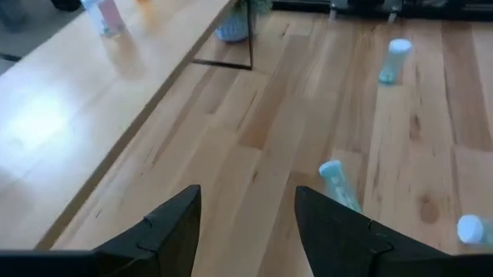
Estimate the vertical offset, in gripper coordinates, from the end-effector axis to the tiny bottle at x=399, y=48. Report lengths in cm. up 6.4 cm
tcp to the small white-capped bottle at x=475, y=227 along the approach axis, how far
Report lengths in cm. approximately 11.7 cm
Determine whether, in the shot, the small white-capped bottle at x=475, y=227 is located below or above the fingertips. below
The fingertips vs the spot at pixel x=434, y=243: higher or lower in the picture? higher
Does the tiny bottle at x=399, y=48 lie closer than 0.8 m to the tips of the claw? yes
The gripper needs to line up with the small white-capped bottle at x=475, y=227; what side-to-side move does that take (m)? right 0.222 m
